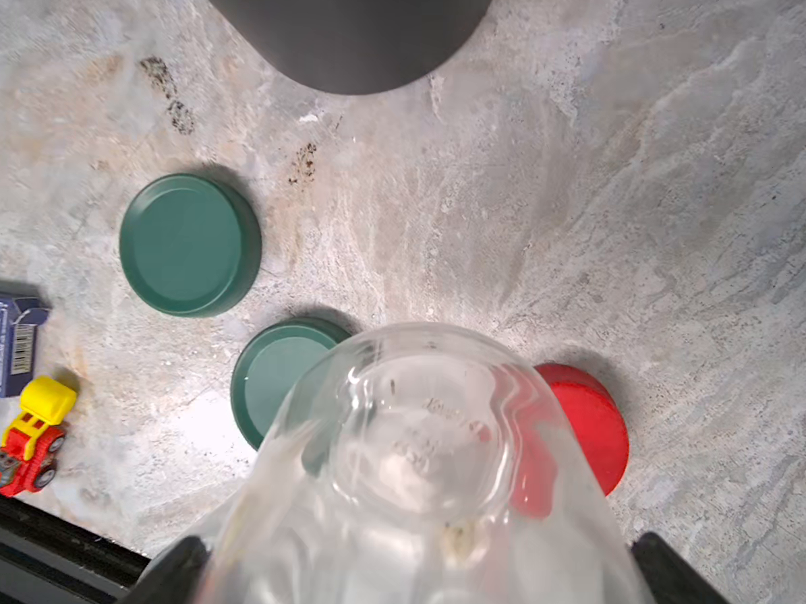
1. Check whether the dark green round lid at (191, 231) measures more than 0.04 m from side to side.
yes
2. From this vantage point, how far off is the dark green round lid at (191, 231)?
approx. 0.272 m
